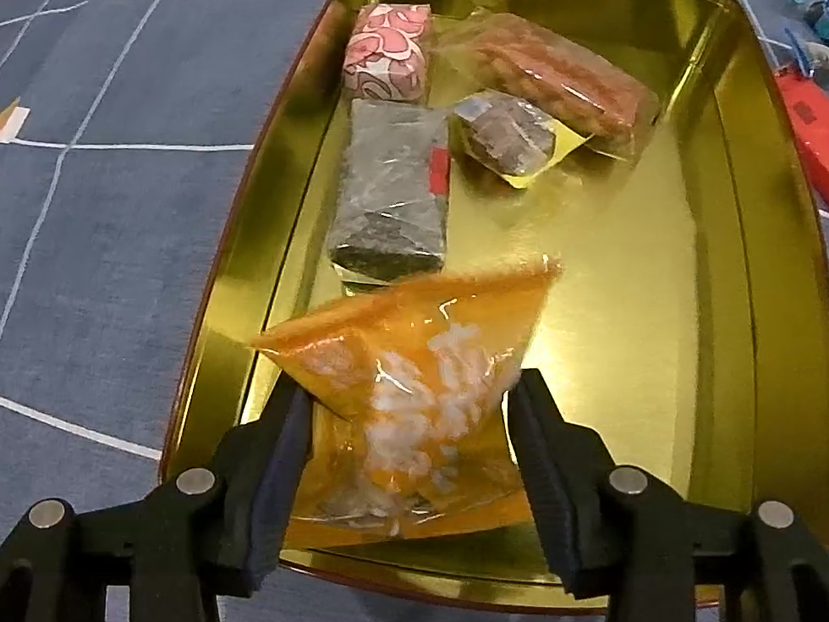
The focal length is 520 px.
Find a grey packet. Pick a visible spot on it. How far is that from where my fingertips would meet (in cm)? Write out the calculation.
Where the fingertips would meet: at (409, 385), depth ≈ 13.1 cm
Grey packet: at (397, 190), depth ≈ 16.1 cm
Ahead = object depth - fingertip depth = 16.1 - 13.1 = 3.0 cm
Right of the fingertips ≈ -0.4 cm
Down from the fingertips ≈ -5.3 cm
Total distance = √(ahead² + right² + down²) = √(3.0² + (-0.4)² + (-5.3)²) = 6.1 cm
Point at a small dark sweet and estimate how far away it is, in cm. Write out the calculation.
Location: (511, 135)
Edges: (455, 104), (553, 165)
Size in pixels = √((553 - 455)² + (165 - 104)²) = 115 px
Actual size ≈ 4.2 cm
Depth = focal length × actual size / size in pixels = 520 × 4.2 / 115 = 19.0 cm
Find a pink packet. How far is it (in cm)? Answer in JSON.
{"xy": [388, 63], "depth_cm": 19.4}
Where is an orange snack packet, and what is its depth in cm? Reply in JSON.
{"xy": [414, 377], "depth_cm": 10.0}
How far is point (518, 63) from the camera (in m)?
0.19
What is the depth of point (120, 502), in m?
0.14
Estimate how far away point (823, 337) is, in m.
0.12
